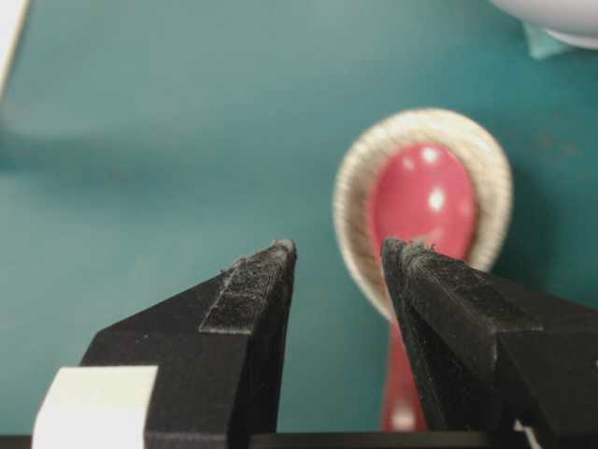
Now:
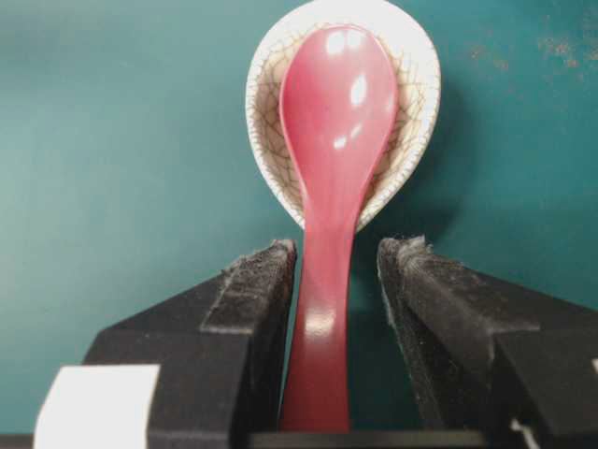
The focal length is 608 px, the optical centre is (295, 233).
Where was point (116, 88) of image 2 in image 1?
[227, 203]
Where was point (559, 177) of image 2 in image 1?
out of view
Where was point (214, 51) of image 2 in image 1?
[308, 164]
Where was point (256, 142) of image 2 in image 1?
[345, 247]
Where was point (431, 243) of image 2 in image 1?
hidden
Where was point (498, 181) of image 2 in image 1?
[577, 265]
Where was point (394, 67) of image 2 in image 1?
[467, 170]
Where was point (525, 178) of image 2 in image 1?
out of view
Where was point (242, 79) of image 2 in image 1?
[333, 186]
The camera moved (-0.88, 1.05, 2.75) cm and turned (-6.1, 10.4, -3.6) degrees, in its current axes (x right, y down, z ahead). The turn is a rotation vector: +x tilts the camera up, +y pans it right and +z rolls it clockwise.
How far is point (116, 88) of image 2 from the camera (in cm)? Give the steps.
Same point in image 1: (227, 203)
Lens distortion: small
With the camera's turn undone = (227, 203) rotated by (6.1, -10.4, 3.6) degrees = (114, 127)
Disparity in y = 127 - 88 = 39 px
Pixels from centre = 127 - 233 = -106 px
Depth = (focal length · move down - pixels from centre · move ahead) / disparity = (608 · 1.05 - (-106) · 2.75) / 39 = (638.4 - (-291.5)) / 39 = 929.9 / 39 = 23.8 cm
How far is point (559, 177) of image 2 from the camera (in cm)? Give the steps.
Same point in image 1: out of view, so can't triangulate
Estimated depth ≈ 20.8 cm
